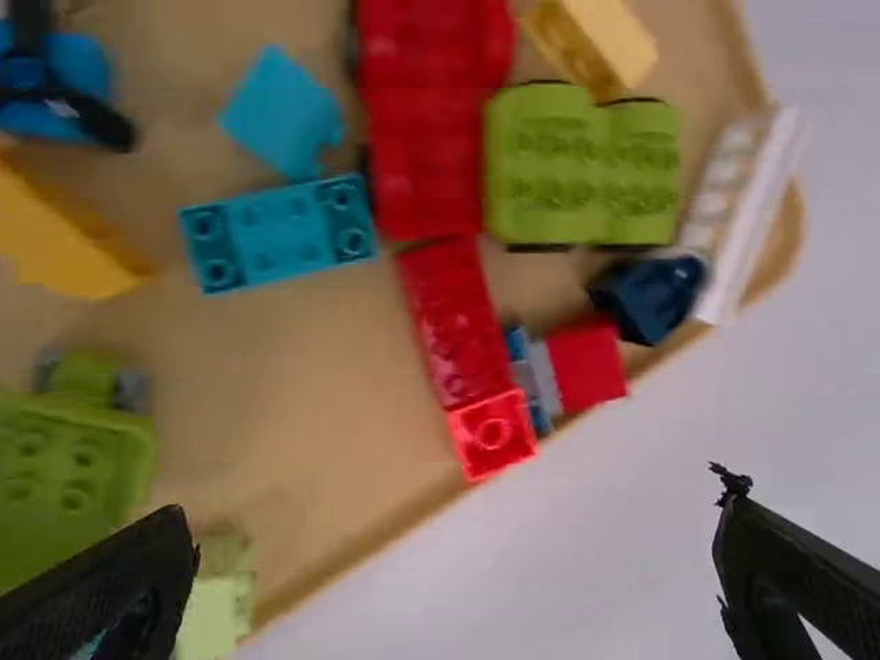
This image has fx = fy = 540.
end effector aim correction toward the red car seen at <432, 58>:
Left by 7 millimeters, up by 77 millimeters
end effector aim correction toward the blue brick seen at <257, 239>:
Left by 69 millimeters, up by 20 millimeters
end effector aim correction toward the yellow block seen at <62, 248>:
Left by 120 millimeters, up by 25 millimeters
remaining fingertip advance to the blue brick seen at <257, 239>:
115 millimeters
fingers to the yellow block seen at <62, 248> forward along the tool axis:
89 millimeters
